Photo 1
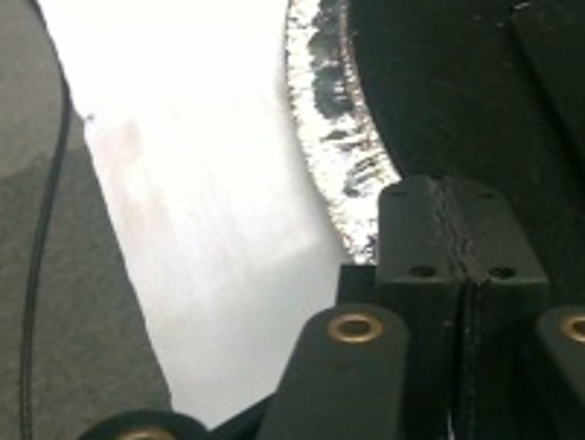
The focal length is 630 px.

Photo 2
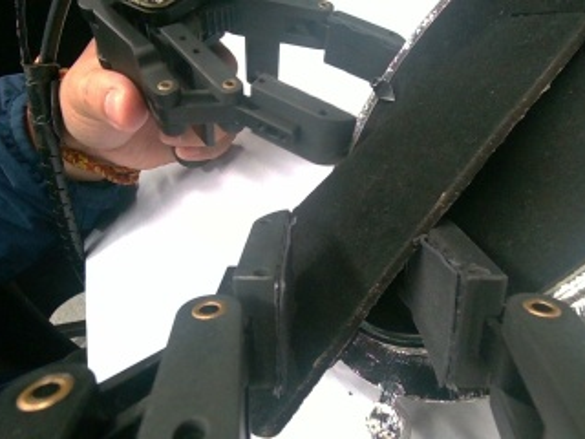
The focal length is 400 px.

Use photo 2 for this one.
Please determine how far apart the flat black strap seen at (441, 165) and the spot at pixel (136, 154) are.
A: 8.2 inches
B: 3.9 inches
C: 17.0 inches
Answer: A
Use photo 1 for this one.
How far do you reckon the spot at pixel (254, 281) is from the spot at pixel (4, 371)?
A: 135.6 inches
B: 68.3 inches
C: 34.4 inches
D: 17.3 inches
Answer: C
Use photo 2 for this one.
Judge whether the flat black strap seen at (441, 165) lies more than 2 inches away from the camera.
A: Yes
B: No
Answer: A
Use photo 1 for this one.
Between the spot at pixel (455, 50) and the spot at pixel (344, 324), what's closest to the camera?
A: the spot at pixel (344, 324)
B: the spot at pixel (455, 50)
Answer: A
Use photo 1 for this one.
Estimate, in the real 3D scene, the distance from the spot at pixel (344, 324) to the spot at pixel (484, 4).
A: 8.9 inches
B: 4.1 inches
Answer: B
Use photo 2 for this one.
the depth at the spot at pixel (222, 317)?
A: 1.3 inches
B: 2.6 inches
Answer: B
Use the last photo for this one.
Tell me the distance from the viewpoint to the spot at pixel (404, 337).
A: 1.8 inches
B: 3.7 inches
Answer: B
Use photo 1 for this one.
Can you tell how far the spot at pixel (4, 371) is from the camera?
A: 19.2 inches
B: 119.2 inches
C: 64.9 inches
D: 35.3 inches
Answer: D
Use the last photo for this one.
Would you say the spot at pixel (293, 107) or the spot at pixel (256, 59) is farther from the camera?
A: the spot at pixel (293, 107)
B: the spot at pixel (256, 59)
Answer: B
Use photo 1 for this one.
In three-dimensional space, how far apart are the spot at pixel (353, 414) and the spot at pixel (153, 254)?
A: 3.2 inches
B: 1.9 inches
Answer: A
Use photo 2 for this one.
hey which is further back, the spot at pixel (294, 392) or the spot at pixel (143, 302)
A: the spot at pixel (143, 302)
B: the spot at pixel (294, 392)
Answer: A
